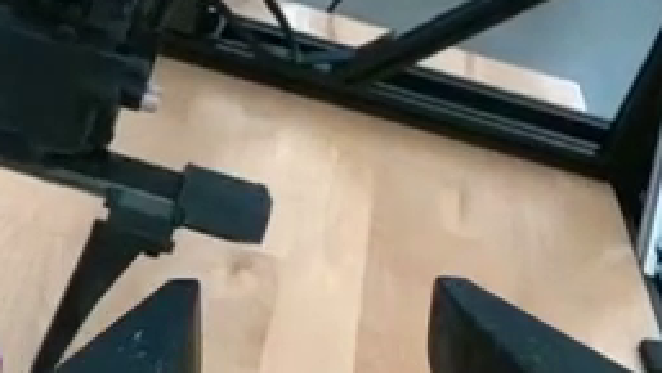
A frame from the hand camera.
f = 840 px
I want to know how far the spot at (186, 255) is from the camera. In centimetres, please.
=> around 46.9 centimetres
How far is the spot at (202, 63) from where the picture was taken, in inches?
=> around 25.8 inches
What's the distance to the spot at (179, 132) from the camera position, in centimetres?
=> around 57.1 centimetres
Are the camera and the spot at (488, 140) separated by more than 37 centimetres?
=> yes
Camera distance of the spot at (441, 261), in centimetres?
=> around 53.3 centimetres
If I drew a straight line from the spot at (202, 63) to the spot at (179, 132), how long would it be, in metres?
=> around 0.105 metres
